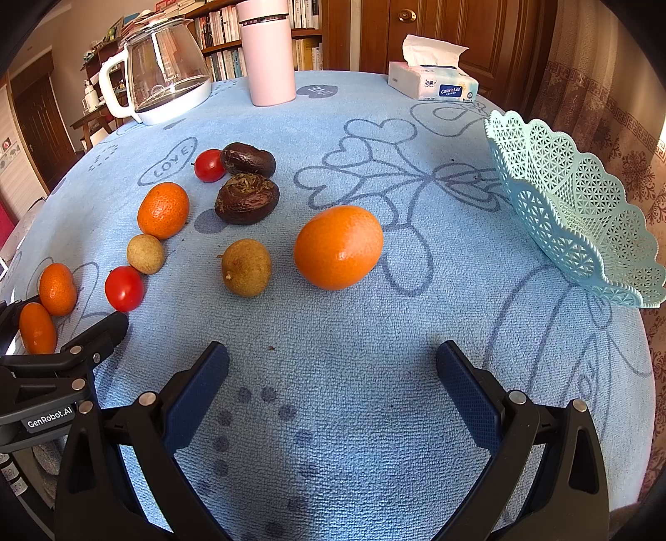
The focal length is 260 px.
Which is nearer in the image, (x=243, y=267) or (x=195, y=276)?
(x=243, y=267)

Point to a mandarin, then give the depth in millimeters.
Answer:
(163, 210), 133 millimeters

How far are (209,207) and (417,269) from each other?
14.7cm

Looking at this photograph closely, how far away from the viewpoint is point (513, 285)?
0.127 metres

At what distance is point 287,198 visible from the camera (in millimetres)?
170

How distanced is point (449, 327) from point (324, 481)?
0.301ft

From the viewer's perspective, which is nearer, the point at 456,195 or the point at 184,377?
the point at 184,377

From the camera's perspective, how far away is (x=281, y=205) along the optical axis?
16.6 centimetres

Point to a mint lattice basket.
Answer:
(575, 208)

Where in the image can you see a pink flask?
(269, 50)

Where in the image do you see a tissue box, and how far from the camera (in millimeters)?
[433, 81], 275 millimeters

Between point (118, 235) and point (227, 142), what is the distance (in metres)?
0.140

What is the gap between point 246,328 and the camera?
118 millimetres

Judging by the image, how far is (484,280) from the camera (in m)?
0.130

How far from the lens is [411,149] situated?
0.206m

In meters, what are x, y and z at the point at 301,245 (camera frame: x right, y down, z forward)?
(-0.013, -0.012, 0.115)

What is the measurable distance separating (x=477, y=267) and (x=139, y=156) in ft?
1.212

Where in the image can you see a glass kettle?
(160, 79)

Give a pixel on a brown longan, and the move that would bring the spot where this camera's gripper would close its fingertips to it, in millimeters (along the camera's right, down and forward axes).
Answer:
(247, 267), offset (-39, -39, -16)

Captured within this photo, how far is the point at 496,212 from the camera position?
0.164 m

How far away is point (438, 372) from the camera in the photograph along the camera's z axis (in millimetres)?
102

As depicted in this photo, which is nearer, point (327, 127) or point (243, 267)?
point (243, 267)

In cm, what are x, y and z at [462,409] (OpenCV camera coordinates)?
(5.0, 5.1, 7.7)
